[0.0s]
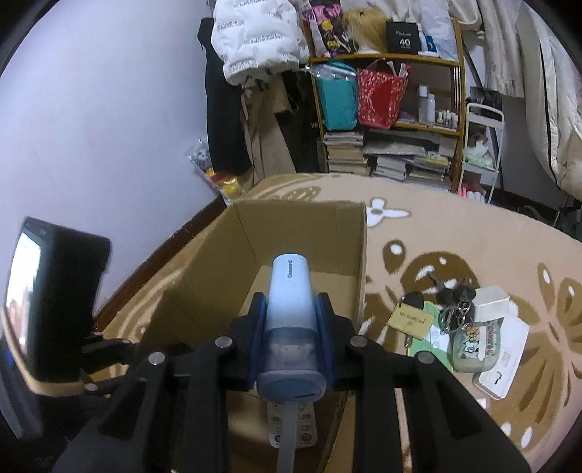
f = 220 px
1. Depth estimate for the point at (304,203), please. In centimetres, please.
21.8
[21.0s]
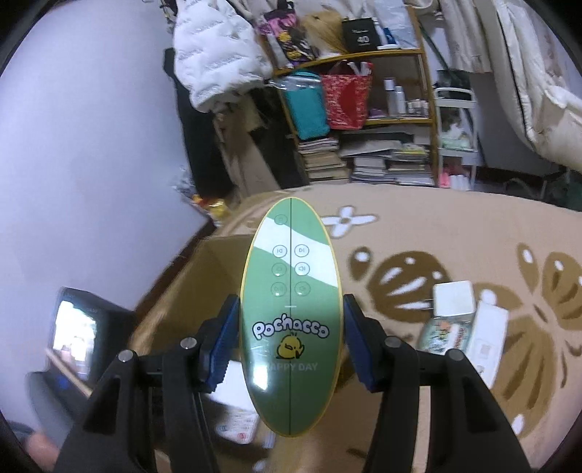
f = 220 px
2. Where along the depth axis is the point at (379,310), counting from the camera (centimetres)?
25.4
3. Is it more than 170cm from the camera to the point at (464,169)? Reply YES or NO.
NO.
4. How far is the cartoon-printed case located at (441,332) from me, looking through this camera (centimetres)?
18.0
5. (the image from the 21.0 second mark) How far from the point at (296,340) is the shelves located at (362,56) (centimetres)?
102.7
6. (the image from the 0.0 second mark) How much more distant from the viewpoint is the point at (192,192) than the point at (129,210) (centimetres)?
27.9
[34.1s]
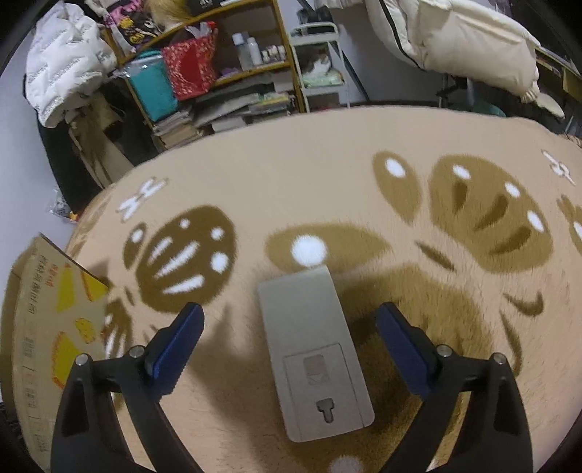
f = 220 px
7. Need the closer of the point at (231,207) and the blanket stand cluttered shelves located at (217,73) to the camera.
point at (231,207)
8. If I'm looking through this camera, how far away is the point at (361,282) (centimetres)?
14.7
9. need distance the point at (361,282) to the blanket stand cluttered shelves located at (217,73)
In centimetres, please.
100.3
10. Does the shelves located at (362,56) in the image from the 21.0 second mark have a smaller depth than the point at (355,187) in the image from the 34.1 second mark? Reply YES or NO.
NO.
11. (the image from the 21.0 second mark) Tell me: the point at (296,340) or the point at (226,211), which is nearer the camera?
point at (296,340)
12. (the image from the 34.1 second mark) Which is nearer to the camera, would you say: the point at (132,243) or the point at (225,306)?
point at (225,306)
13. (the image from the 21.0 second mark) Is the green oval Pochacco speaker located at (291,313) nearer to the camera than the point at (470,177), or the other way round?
green oval Pochacco speaker located at (291,313)
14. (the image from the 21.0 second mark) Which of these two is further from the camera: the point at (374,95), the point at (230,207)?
point at (230,207)
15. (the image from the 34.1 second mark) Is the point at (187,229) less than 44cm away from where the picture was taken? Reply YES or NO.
YES.
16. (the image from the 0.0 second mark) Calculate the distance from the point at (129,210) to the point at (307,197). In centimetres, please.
90.4
